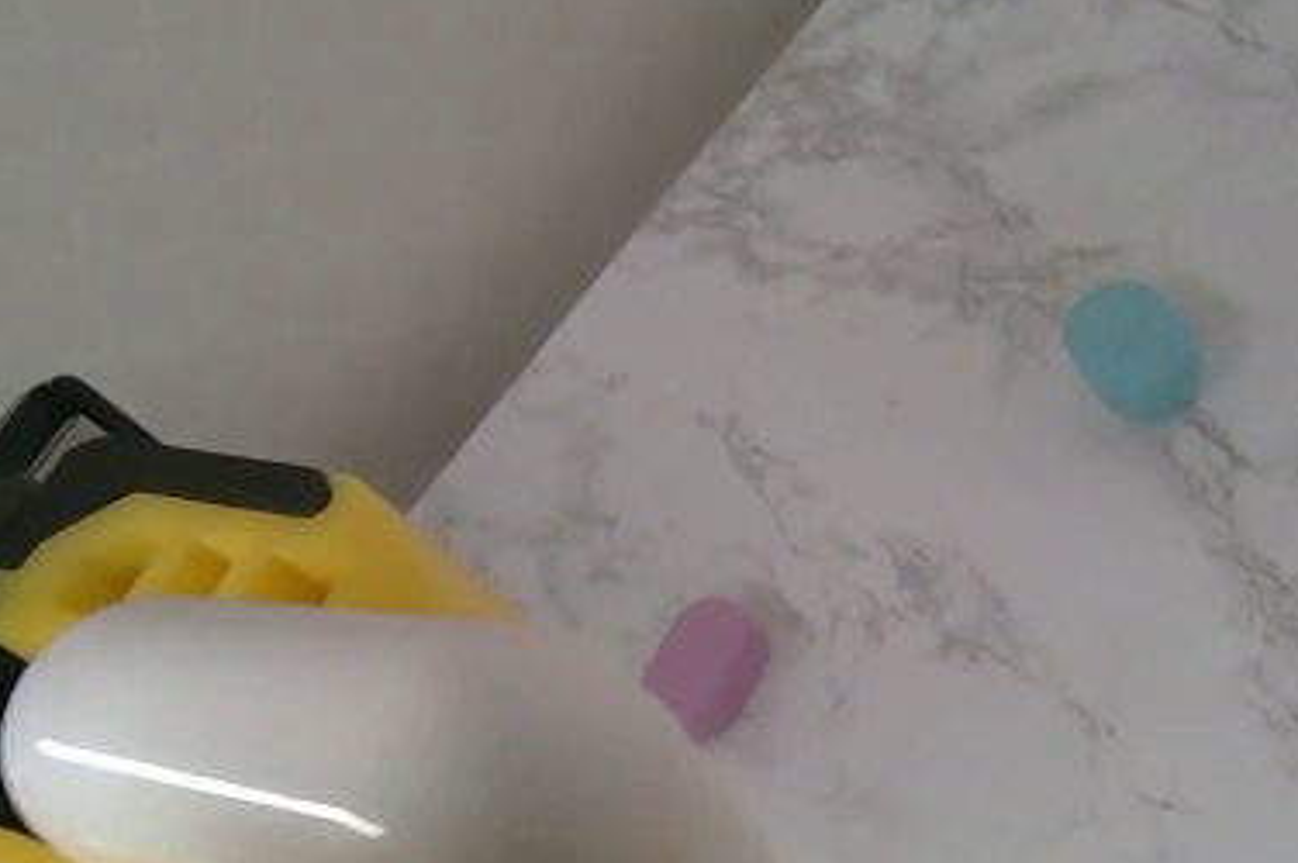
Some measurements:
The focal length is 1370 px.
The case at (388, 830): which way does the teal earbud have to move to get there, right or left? left
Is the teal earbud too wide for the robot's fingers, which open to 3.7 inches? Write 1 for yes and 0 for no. 0
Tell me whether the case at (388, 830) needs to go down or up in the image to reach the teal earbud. up
